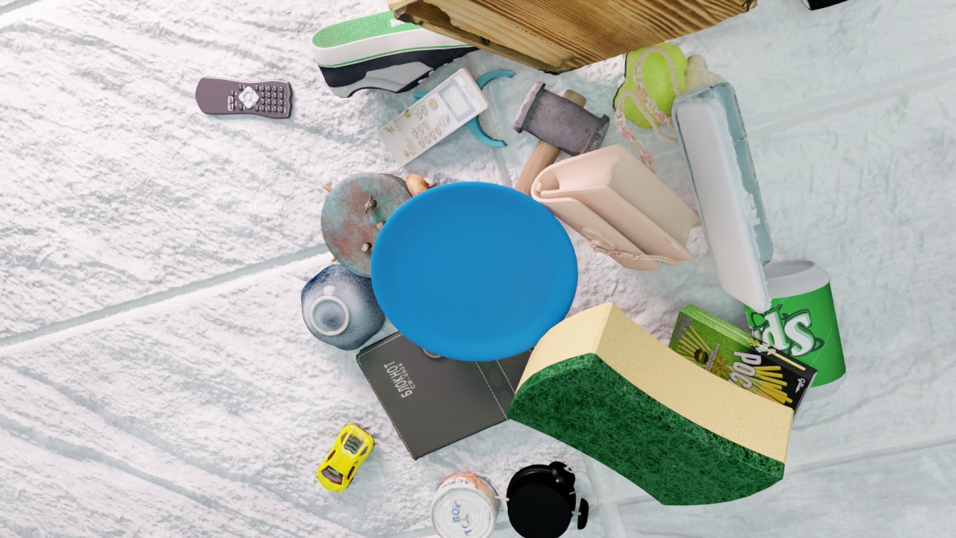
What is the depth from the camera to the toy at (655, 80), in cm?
73.9
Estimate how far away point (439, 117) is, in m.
0.775
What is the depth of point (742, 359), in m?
0.735
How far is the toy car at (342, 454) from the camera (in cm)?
89.7
